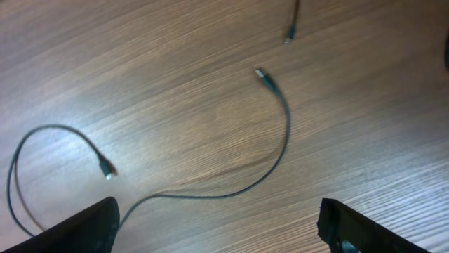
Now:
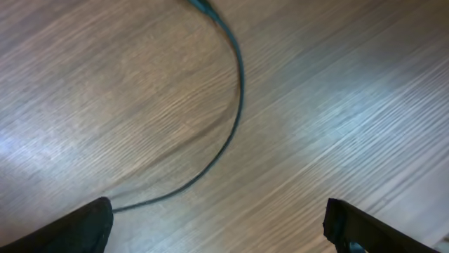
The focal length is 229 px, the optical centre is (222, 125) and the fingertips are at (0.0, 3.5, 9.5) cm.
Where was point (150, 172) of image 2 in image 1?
[214, 180]
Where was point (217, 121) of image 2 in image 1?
[265, 158]
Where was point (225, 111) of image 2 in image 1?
[271, 152]
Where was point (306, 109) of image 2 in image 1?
[332, 165]
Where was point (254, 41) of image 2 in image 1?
[301, 112]
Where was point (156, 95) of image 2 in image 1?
[230, 132]
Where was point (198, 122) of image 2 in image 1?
[252, 155]
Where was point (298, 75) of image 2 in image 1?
[329, 140]
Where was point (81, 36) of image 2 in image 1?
[199, 91]
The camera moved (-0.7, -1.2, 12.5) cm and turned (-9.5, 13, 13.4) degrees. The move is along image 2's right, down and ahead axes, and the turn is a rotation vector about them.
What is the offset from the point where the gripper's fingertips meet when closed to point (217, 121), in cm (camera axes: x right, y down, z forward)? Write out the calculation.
In image 1: (265, 158)
Lens distortion: small
Without the rotation = (265, 158) rotated by (9.5, -13, -13.4) degrees = (215, 115)
Disparity in y = 115 - 121 = -6 px, too small to triangulate
Estimated depth ~ 24.2 cm
Right of the camera = (x - centre x) * depth / focal length = (217 - 222) * 24.2 / 229 = -0.5 cm
Down from the camera = (y - centre y) * depth / focal length = (121 - 125) * 24.2 / 229 = -0.4 cm
Offset = (right, down, depth) - fingertips = (-0.5, -0.4, 24.2) - (0.0, 3.5, 9.5) = (-0.5, -3.9, 14.7) cm
Is that point where the fingertips would close? no
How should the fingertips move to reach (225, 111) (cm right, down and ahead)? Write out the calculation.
In image 1: (271, 152)
Lens distortion: small
Without the rotation = (271, 152) rotated by (9.5, -13, -13.4) degrees = (219, 108)
Disparity in x = 219 - 225 = -6 px, too small to triangulate
Estimated depth ~ 24.2 cm
Right of the camera = (x - centre x) * depth / focal length = (225 - 222) * 24.2 / 229 = 0.3 cm
Down from the camera = (y - centre y) * depth / focal length = (111 - 125) * 24.2 / 229 = -1.5 cm
Offset = (right, down, depth) - fingertips = (0.3, -1.5, 24.2) - (0.0, 3.5, 9.5) = (0.3, -5.0, 14.7) cm
Is that point where the fingertips would close? no
